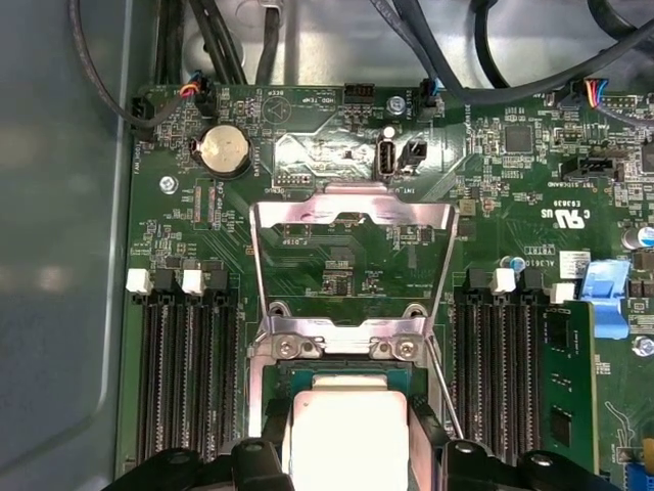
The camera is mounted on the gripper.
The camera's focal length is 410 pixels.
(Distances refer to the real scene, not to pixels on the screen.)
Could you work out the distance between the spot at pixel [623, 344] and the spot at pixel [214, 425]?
Between the spot at pixel [623, 344] and the spot at pixel [214, 425], the distance is 6.6 in.

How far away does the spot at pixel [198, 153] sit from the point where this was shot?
Along the camera's viewing axis, the spot at pixel [198, 153] is 6.4 in out.

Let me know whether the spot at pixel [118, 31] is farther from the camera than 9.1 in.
no

